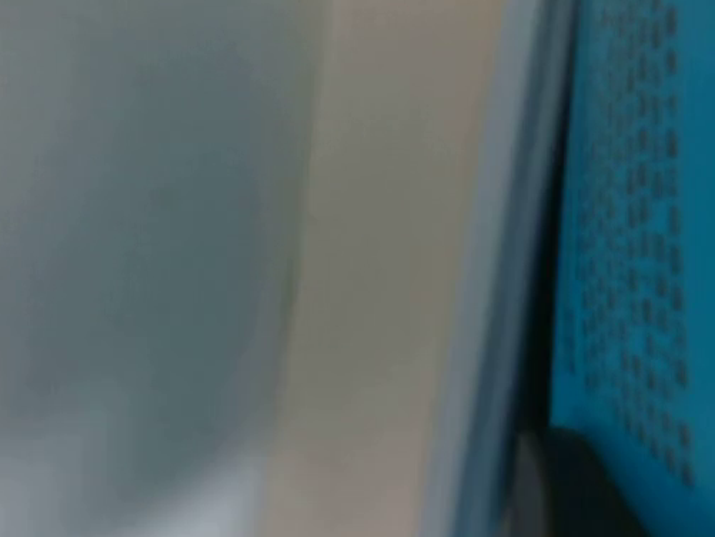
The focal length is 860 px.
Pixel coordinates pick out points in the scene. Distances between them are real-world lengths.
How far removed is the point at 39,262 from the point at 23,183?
0.033ft

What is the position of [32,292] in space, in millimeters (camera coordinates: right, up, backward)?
(-41, -3, -107)

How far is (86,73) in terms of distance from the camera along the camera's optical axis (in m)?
0.111

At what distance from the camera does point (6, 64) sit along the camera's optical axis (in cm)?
10.1

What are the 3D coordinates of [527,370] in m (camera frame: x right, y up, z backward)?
(0.027, -0.016, -0.138)

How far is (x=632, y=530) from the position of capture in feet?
0.275

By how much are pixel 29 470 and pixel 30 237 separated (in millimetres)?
29

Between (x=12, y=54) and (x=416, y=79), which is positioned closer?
(x=12, y=54)

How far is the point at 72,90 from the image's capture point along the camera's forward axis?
0.110 meters

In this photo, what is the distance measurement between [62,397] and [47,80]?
4.0 cm

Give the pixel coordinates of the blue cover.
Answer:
(661, 199)

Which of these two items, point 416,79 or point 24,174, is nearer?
point 24,174

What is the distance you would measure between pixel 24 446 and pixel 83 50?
0.051 m

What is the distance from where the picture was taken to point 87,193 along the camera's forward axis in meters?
0.113

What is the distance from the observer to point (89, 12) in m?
0.111

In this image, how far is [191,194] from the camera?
12.9 centimetres

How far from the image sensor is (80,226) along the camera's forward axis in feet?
0.370
